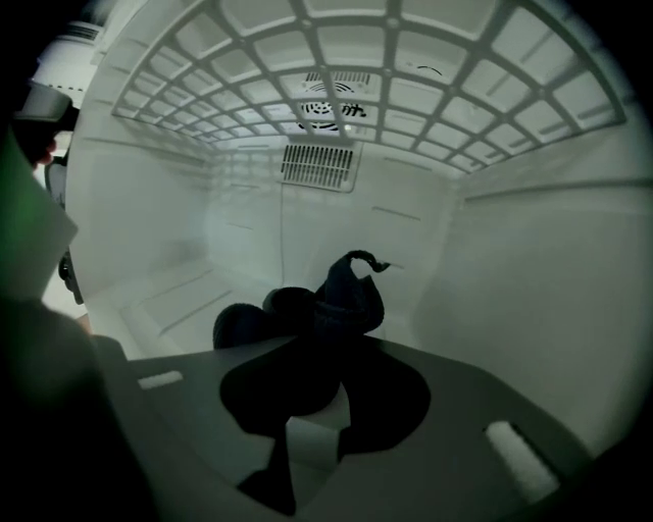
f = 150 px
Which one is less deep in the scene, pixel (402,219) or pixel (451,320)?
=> Pixel (451,320)
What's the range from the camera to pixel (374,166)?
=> ~158 mm
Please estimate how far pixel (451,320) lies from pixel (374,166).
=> ~177 mm
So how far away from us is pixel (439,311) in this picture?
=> ~132 mm
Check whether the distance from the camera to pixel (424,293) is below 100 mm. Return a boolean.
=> False
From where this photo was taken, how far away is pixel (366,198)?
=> ~168 mm
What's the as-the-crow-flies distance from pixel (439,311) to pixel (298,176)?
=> ~223 mm
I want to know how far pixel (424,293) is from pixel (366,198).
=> ~133 mm
